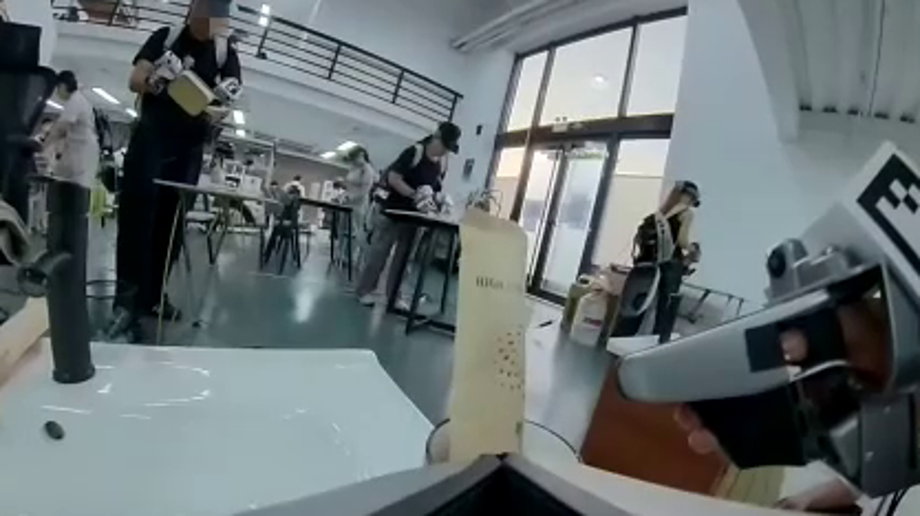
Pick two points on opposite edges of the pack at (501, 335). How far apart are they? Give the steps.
Physical size ≈ 3.9 cm
Edge pixels: (456, 334), (527, 337)
Size in pixels = sqrt((527 - 456)^2 + (337 - 334)^2) = 71 px
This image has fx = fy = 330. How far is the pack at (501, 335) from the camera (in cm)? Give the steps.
Distance = focal length * physical size / size in pixels = 330 * 3.9 / 71 = 18.1 cm
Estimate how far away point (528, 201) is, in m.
5.23
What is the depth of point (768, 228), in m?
2.59
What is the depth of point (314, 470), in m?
0.22
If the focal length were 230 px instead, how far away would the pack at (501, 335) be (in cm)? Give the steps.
Distance = focal length * physical size / size in pixels = 230 * 3.9 / 71 = 12.6 cm
